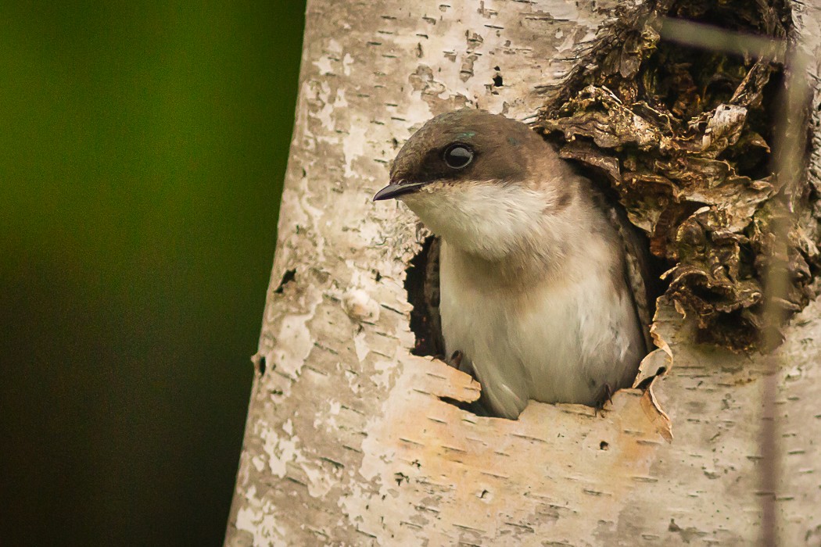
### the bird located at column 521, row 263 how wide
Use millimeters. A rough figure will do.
roughly 38 millimeters

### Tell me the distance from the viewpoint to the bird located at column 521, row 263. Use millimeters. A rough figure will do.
roughly 223 millimeters

